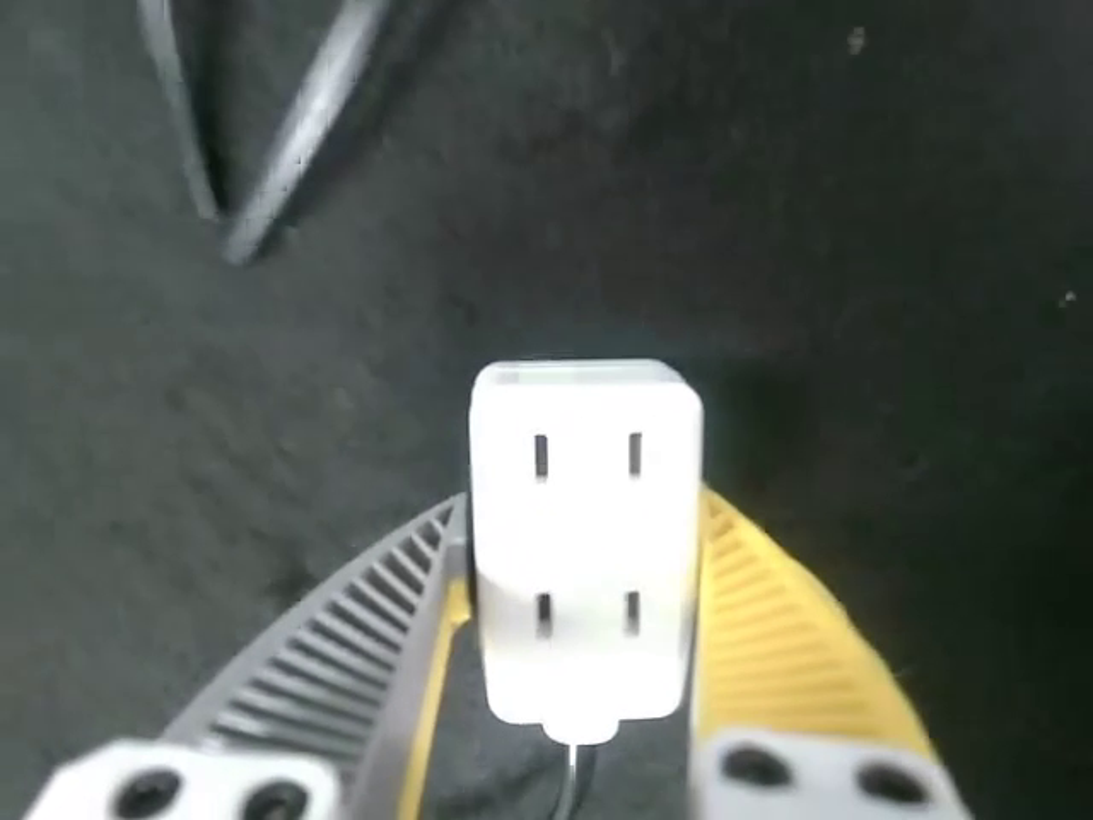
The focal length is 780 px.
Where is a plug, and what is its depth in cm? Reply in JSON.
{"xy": [586, 448], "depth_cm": 9.9}
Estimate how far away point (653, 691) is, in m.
0.108
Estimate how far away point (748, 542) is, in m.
0.102
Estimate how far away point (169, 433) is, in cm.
13.5
